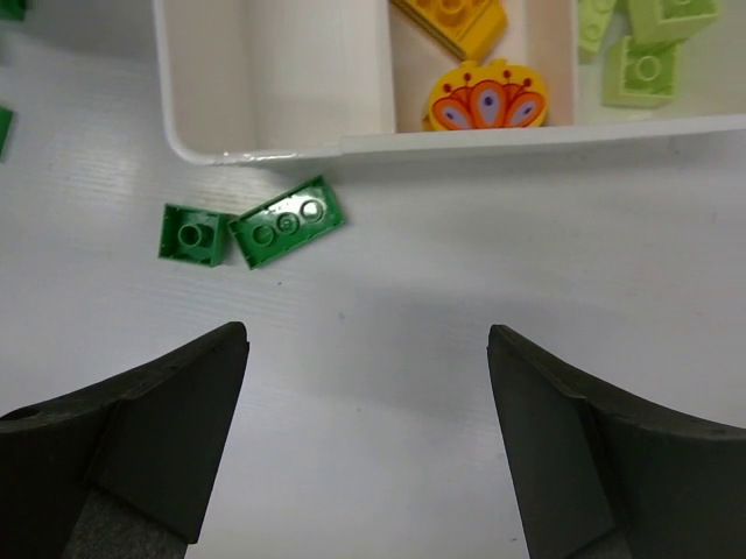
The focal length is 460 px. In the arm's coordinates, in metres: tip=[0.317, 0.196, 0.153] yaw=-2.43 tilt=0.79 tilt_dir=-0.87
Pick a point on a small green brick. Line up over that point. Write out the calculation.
Small green brick: pixel (291, 220)
Where the gripper would land: (373, 288)
Gap right in the picture ≈ -0.048 m
Gap up in the picture ≈ 0.042 m
Picture right, in the arm's axes = (cos(yaw), sin(yaw)) = (cos(-2.43), sin(-2.43)) = (-0.757, -0.653)
Picture up, in the arm's axes = (-sin(yaw), cos(yaw)) = (0.653, -0.757)
Move = gap right · picture right + gap up · picture up = -0.048 · (-0.757, -0.653) + 0.042 · (0.653, -0.757) = (0.064, 0.000) m
Target = tip + move = (0.317, 0.196) + (0.064, 0.000) = (0.381, 0.196) m
Distance to move = √(0.064² + 0.000²) = 0.064 m
Lined up before moving (within 0.02 m)? 0.064 ≥ 0.02, so no
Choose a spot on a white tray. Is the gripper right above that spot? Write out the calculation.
White tray: pixel (271, 80)
Where the gripper would land: (373, 288)
Gap right in the picture ≈ -0.060 m
Gap up in the picture ≈ 0.123 m
Picture right, in the arm's axes = (cos(yaw), sin(yaw)) = (cos(-2.43), sin(-2.43)) = (-0.757, -0.653)
Picture up, in the arm's axes = (-sin(yaw), cos(yaw)) = (0.653, -0.757)
Move = gap right · picture right + gap up · picture up = -0.060 · (-0.757, -0.653) + 0.123 · (0.653, -0.757) = (0.126, -0.054) m
Target = tip + move = (0.317, 0.196) + (0.126, -0.054) = (0.443, 0.142) m
Distance to move = √(0.126² + (-0.054)²) = 0.137 m
Lined up (within 0.02 m)? 0.137 ≥ 0.02, so no
